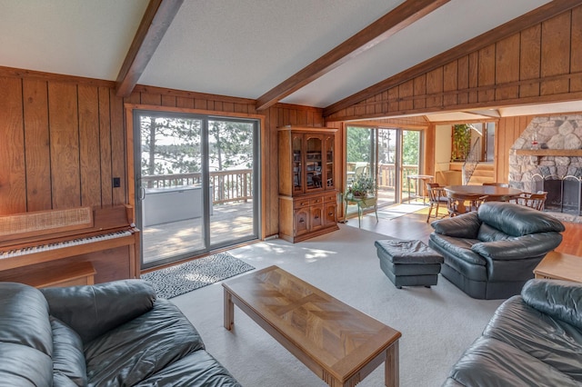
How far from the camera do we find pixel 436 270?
10.9ft

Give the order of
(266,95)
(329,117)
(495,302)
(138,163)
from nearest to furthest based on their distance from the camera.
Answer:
(495,302), (138,163), (266,95), (329,117)

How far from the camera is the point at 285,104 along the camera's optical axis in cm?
528

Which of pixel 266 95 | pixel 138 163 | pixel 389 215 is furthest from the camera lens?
pixel 389 215

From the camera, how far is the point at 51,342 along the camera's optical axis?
1480 millimetres

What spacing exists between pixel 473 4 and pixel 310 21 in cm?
171

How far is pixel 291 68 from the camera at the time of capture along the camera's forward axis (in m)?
3.86

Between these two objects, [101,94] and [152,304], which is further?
[101,94]

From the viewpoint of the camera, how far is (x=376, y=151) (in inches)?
296

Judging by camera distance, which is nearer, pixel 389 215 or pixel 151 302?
pixel 151 302

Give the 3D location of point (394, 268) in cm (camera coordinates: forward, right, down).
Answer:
(333, 109, 80)

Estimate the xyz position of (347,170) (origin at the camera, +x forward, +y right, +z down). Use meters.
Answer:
(6.85, 1.24, -0.51)

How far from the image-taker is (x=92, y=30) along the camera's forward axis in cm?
257

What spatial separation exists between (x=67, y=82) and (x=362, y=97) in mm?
4063

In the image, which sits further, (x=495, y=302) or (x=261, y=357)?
(x=495, y=302)

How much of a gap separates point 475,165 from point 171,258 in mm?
8878

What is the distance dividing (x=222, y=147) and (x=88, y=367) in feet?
11.2

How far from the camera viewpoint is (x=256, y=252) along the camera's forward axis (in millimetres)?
4629

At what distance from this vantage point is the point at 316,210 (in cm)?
543

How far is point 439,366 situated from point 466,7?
3.40 metres

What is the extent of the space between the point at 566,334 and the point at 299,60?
3383 mm

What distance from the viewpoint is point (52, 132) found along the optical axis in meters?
3.12

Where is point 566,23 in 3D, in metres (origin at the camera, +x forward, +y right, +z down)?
(3.31, 2.92, -1.80)
